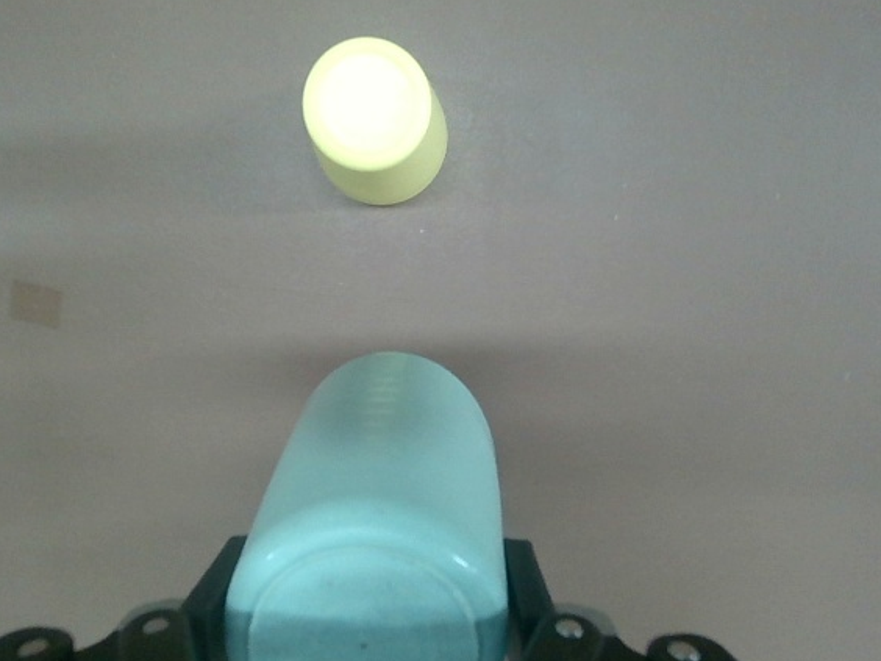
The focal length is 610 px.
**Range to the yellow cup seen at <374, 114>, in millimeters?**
About 264 millimeters

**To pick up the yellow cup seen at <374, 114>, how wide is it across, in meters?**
About 0.058 meters

